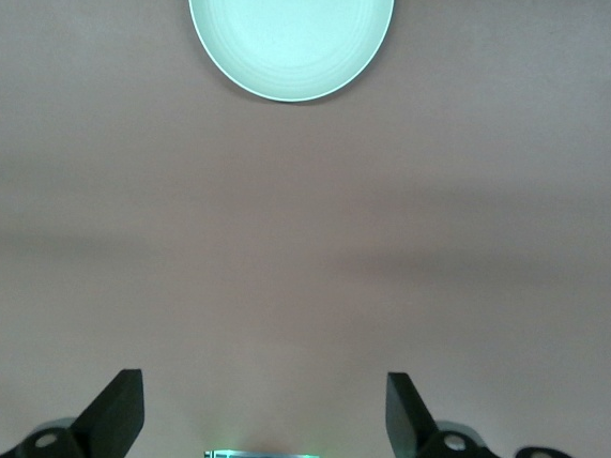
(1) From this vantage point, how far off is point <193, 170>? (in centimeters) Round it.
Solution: 53 centimeters
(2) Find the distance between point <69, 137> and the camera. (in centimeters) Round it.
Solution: 51 centimeters
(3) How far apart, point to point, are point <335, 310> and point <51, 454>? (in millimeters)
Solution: 516 millimeters
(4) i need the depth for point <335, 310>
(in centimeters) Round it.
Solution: 60 centimeters
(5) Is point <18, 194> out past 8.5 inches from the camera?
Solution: Yes
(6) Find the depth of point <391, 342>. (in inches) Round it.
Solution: 24 inches
